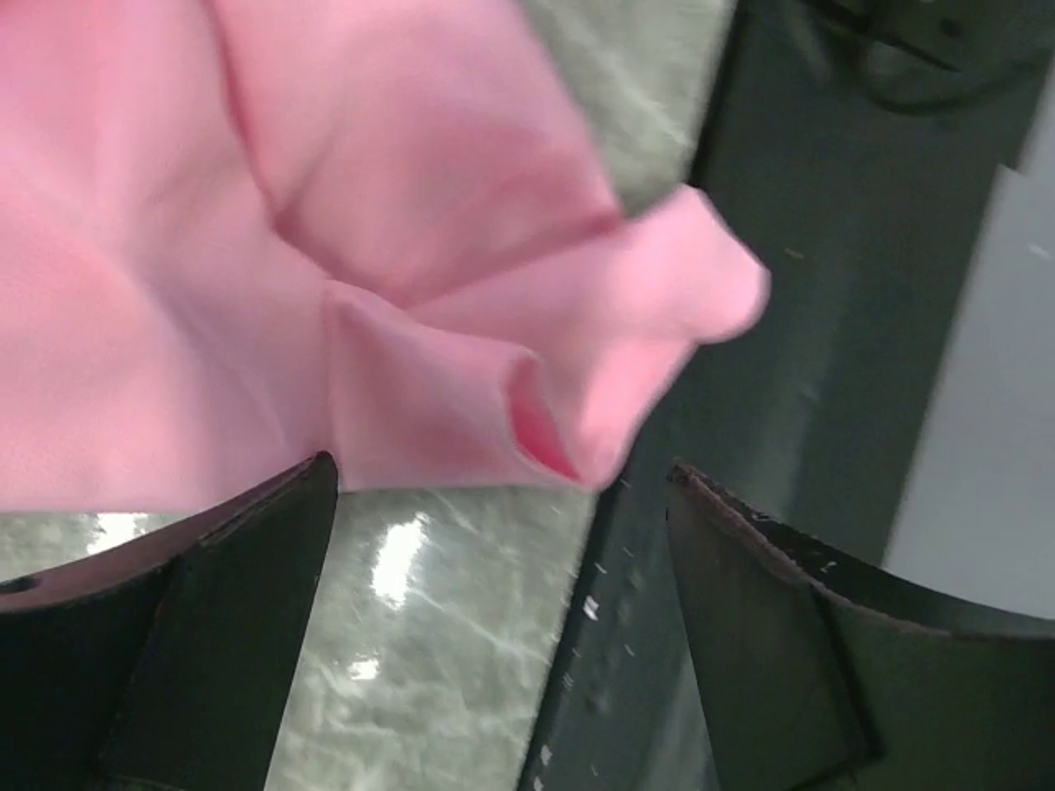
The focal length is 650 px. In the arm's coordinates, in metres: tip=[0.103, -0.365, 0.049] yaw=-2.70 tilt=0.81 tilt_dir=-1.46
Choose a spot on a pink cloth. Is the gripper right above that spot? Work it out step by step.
Pink cloth: pixel (302, 226)
Spot straight below the gripper: (484, 463)
Gap right in the picture ≈ -0.042 m
Gap up in the picture ≈ 0.056 m
Picture right, in the arm's axes = (cos(yaw), sin(yaw)) = (cos(-2.70), sin(-2.70)) = (-0.904, -0.427)
Picture up, in the arm's axes = (-sin(yaw), cos(yaw)) = (0.427, -0.904)
Move = gap right × picture right + gap up × picture up = -0.042 × (-0.904, -0.427) + 0.056 × (0.427, -0.904) = (0.062, -0.033) m
Target = tip + move = (0.103, -0.365) + (0.062, -0.033) = (0.165, -0.398) m
Length of the move = √(0.062² + (-0.033)²) = 0.070 m
Lined up (within 0.02 m)? 0.070 ≥ 0.02, so no
